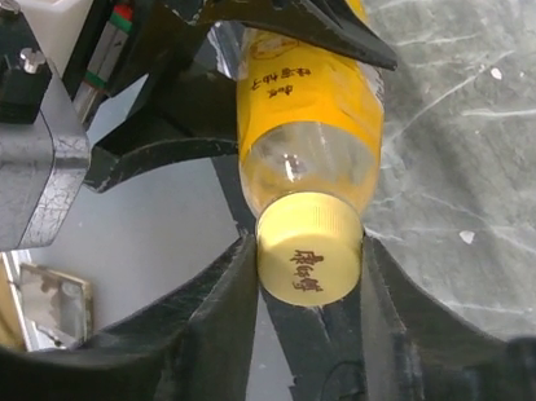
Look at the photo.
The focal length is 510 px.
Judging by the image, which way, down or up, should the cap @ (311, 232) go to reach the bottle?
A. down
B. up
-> B. up
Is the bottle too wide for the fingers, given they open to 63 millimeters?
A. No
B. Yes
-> A. No
